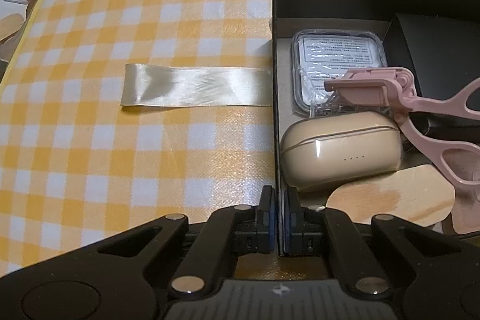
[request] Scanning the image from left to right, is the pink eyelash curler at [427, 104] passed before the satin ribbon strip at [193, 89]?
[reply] no
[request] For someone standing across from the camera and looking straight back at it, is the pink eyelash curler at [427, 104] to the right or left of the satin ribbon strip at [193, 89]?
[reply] left
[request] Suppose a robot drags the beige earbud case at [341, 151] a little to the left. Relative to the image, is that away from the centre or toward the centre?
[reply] toward the centre
